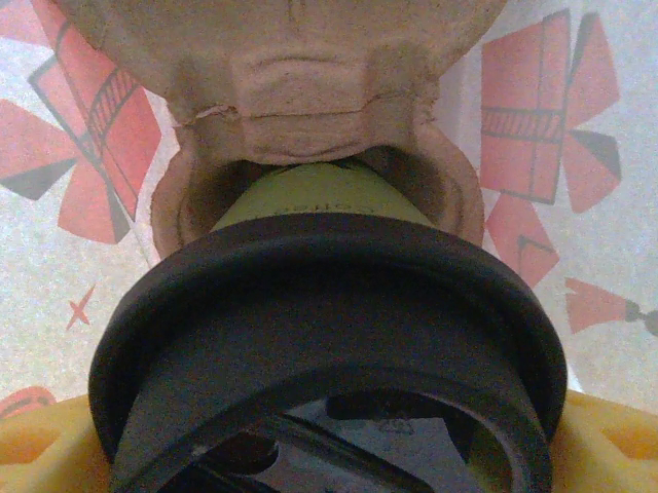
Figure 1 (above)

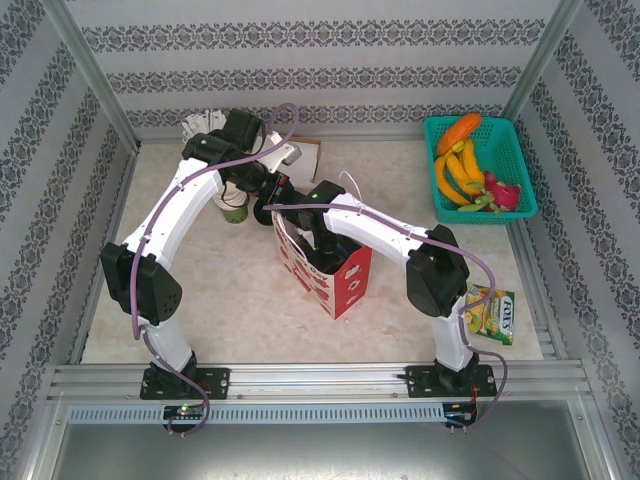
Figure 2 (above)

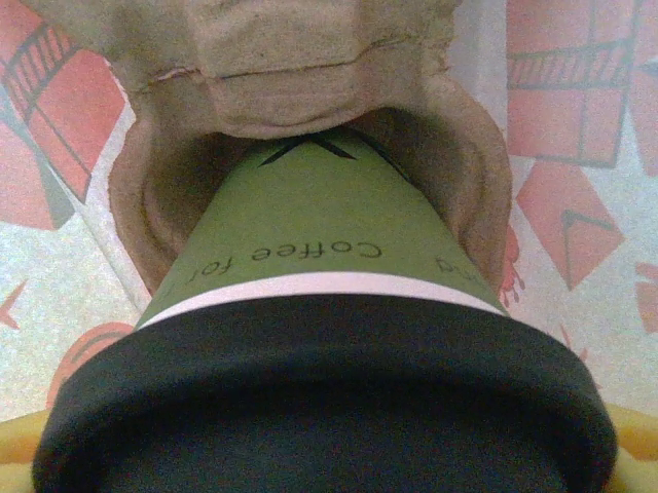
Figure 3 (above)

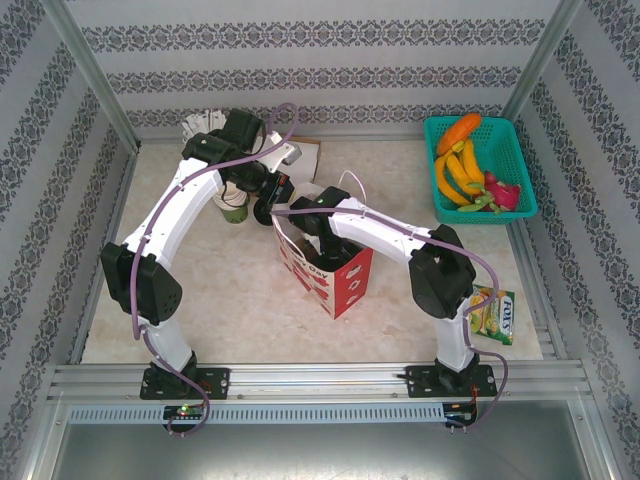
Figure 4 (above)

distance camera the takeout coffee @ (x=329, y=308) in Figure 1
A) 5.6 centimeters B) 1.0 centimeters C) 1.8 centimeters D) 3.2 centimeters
A) 5.6 centimeters
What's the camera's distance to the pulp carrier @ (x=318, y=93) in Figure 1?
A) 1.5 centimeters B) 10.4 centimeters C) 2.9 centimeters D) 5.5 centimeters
B) 10.4 centimeters
